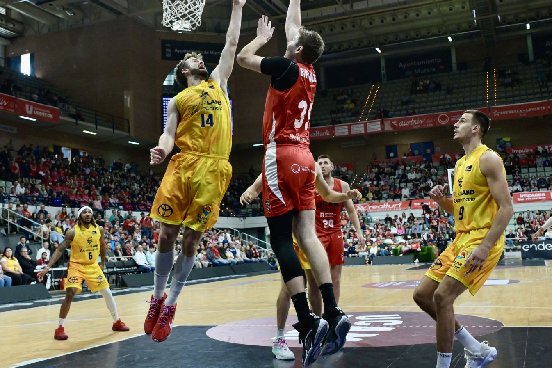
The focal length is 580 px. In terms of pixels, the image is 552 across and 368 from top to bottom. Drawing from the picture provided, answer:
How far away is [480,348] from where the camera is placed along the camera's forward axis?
4411 millimetres

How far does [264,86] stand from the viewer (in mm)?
33374

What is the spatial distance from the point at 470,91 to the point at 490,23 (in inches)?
155

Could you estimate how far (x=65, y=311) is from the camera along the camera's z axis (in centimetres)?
759

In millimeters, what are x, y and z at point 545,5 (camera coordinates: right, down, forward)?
(14838, -9851, 31133)

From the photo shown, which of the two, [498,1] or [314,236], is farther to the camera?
[498,1]

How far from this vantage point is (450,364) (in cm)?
455

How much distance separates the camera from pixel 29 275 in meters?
14.9

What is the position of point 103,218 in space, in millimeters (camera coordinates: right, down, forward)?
(-6555, 1295, 22031)

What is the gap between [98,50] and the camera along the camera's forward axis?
30511 millimetres

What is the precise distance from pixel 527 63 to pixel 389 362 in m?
33.2

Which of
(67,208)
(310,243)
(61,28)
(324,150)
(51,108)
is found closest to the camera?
(310,243)

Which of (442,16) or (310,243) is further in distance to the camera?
(442,16)

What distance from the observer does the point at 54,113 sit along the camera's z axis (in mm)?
26338

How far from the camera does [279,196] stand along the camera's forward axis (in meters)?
4.00

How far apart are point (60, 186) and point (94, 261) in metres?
17.6

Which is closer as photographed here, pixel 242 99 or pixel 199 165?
pixel 199 165

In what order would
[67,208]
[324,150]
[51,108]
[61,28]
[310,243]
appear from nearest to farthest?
[310,243] < [67,208] < [51,108] < [61,28] < [324,150]

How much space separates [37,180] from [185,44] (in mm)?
11985

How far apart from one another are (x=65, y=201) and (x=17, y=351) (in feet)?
55.7

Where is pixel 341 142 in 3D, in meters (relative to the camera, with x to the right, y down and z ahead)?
(4.29, -2.71, 37.36)

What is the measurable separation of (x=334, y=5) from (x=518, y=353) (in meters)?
28.1

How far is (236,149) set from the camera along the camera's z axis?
36.4m
